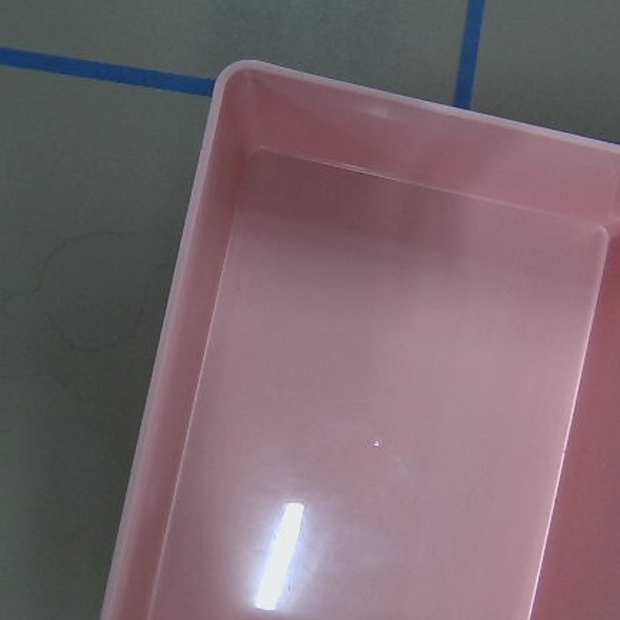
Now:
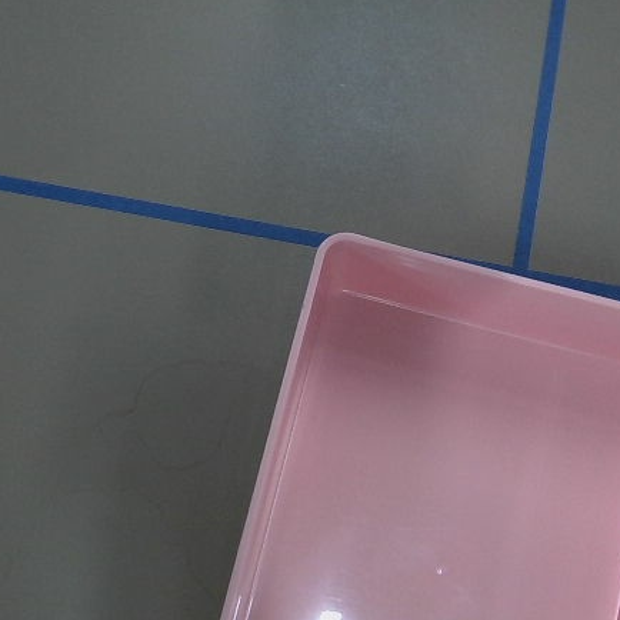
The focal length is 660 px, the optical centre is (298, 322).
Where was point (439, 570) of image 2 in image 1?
[376, 442]
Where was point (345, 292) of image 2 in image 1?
[263, 148]
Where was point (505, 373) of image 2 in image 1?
[443, 233]
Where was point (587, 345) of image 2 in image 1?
[531, 196]
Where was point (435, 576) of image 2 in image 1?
[371, 448]
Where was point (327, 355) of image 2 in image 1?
[250, 220]
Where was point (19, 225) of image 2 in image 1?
out of view
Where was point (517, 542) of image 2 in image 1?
[457, 409]
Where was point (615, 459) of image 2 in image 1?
[559, 320]
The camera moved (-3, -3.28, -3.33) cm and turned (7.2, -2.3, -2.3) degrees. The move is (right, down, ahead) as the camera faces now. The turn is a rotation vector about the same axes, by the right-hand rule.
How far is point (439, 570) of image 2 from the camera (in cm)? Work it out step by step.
In image 1: (376, 442)
Lens distortion: small
Corrected for the turn = (376, 442) rotated by (-7.2, 2.3, 2.3) degrees = (399, 535)
Shift in x = 399 - 439 = -40 px
Pixels from centre = 399 - 298 = 101 px
Depth = (focal length × move right - pixels from centre × move ahead) / shift = (660 × (-3) - 101 × (-3.33)) / (-40) = (-1980 - (-336.33)) / (-40) = -1643.67 / (-40) = 41.1 cm
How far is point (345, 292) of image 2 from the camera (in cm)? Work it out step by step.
In image 1: (263, 148)
Lens distortion: small
Corrected for the turn = (263, 148) rotated by (-7.2, 2.3, 2.3) degrees = (295, 234)
Shift in y = 234 - 292 = -58 px
Pixels from centre = 234 - 322 = -88 px
Depth = (focal length × move down - pixels from centre × move ahead) / shift = (660 × (-3.28) - (-88) × (-3.33)) / (-58) = (-2164.8 - 293.04) / (-58) = -2457.84 / (-58) = 42.4 cm
